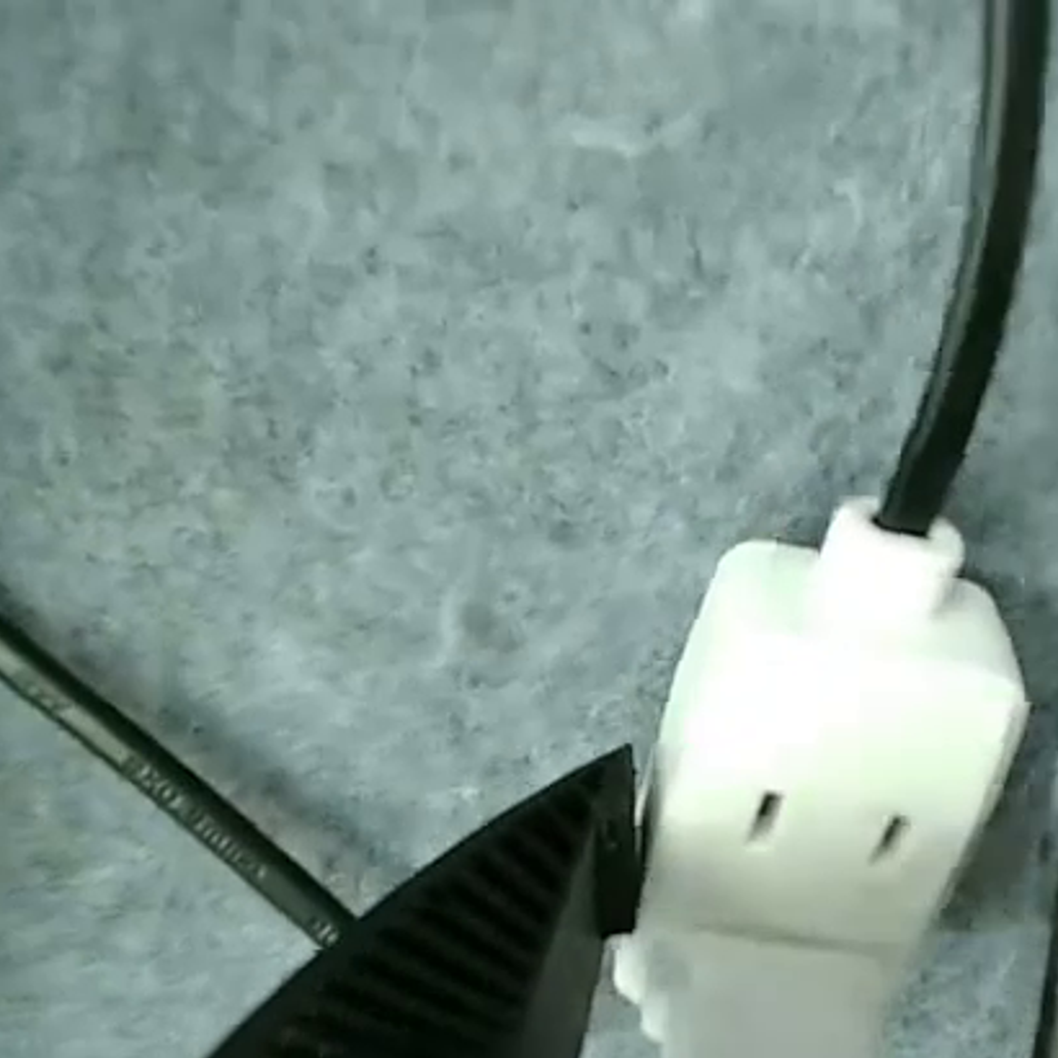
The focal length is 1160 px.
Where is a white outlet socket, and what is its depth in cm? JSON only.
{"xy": [839, 749], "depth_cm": 10.4}
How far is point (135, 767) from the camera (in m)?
0.13
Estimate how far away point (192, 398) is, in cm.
11.6
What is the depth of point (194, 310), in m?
0.11
